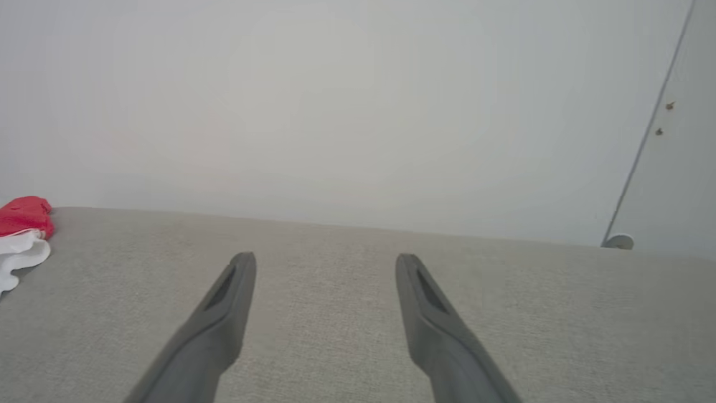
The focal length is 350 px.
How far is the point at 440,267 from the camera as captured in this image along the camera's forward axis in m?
0.374

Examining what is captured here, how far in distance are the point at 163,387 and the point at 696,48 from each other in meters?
0.715

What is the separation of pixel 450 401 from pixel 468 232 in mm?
569

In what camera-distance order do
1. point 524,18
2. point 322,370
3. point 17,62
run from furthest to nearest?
point 17,62, point 524,18, point 322,370

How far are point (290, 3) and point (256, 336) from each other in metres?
0.438

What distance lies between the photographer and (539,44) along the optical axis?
480mm

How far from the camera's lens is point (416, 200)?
0.602 m

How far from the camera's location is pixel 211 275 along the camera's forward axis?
0.350 meters

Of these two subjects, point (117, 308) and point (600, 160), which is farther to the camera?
point (600, 160)

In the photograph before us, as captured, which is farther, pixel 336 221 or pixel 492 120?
pixel 336 221

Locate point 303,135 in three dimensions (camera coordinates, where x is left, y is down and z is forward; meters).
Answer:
(0.089, -0.106, 0.573)

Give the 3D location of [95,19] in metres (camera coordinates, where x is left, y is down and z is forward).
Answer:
(0.418, -0.293, 0.520)

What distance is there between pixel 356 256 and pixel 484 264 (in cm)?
13.1

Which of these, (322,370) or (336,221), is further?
(336,221)

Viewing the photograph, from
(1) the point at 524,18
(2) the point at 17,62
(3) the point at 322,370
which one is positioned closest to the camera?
(3) the point at 322,370

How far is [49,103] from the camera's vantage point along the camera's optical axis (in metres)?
0.596

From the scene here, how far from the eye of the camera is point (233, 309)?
87 mm

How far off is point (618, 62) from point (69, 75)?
0.840 meters

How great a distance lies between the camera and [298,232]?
1.433ft

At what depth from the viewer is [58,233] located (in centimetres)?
43.9

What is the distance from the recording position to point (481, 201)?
1.930ft

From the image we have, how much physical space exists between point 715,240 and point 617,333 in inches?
20.73

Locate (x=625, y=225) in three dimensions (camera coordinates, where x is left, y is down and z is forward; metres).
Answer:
(-0.456, 0.041, 0.648)
